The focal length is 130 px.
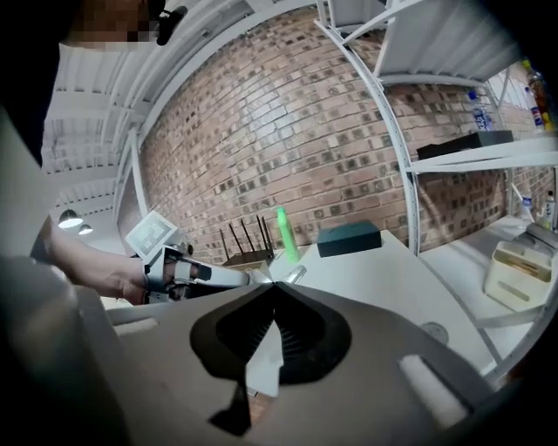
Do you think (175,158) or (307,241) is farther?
(175,158)

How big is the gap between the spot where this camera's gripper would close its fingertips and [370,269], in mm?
363

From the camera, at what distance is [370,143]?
0.452 m

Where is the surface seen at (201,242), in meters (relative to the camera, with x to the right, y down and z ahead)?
(-0.633, 0.189, 0.990)

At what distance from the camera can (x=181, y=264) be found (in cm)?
14.9

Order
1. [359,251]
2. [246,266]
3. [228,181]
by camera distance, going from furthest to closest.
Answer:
[228,181] → [359,251] → [246,266]

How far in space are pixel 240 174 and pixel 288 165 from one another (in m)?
0.284

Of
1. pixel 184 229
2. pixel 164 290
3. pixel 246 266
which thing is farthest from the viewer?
pixel 184 229

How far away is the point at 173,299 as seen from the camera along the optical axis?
0.441ft

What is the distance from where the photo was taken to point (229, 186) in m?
0.757

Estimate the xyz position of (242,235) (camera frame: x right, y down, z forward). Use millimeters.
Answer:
(-226, 100, 809)

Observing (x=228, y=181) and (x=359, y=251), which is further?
(x=228, y=181)

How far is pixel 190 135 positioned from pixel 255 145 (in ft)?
2.000

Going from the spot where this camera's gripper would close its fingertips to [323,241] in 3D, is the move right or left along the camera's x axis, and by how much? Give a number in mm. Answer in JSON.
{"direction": "right", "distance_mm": 177}

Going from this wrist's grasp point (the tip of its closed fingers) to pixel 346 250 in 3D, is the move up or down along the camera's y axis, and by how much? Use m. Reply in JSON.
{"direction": "down", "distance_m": 0.062}

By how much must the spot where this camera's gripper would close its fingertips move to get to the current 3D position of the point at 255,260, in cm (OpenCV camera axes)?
(-9.9, 13.0, 46.0)

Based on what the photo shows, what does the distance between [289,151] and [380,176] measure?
431 mm

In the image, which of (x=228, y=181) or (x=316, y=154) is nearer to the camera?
(x=316, y=154)

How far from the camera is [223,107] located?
0.640 metres

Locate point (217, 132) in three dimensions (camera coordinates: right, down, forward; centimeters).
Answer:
(-38.4, -54.6, 69.7)

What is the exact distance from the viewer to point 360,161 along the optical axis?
0.489m

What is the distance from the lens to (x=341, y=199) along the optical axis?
1.839 ft

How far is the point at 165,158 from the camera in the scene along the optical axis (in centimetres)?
95.7

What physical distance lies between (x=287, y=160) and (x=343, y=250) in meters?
0.473

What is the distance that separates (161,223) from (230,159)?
67.1cm

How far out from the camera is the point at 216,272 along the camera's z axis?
16.8 centimetres

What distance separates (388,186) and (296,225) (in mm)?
469
